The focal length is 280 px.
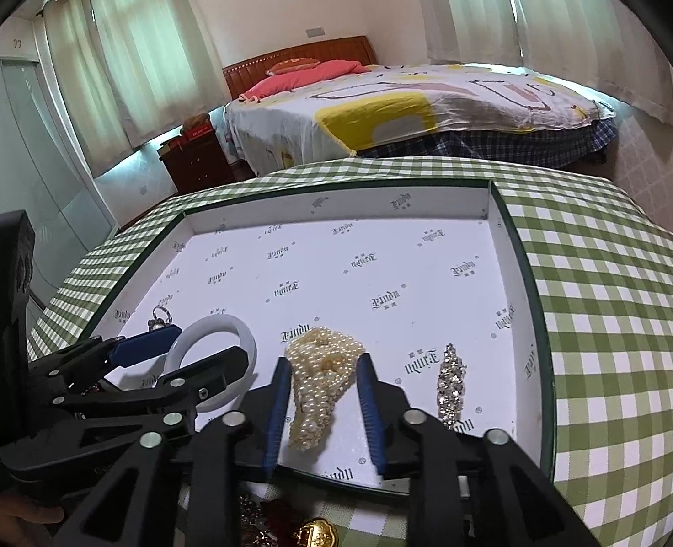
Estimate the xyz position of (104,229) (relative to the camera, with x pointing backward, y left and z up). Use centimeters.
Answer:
(-180.8, 201.1, 44.1)

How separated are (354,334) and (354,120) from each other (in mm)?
379

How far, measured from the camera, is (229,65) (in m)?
1.732

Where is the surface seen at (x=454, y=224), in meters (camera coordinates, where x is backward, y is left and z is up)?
(-0.215, -0.097, 0.042)

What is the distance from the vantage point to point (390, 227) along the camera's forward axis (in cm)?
23.0

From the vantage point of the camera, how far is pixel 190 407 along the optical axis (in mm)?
92

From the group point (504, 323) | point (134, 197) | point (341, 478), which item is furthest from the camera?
point (134, 197)

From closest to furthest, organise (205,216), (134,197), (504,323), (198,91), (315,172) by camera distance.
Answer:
(504,323), (205,216), (315,172), (198,91), (134,197)

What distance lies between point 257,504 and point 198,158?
86.73 inches

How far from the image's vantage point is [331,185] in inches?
9.44

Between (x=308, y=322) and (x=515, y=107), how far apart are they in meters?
0.747

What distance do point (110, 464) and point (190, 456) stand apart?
3.5cm

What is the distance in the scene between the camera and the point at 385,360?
0.469 ft

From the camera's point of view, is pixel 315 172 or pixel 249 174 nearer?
pixel 315 172

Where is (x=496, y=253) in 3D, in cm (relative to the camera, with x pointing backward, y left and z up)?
(-17.9, -11.6, 1.7)

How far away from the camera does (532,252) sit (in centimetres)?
17.7

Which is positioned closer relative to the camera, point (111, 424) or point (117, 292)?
point (111, 424)

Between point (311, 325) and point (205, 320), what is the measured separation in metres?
0.082

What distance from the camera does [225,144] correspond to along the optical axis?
6.760 feet

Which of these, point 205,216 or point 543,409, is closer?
point 543,409

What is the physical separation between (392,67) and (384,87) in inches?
72.82

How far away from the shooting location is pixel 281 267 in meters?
0.223

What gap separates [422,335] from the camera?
0.490 ft
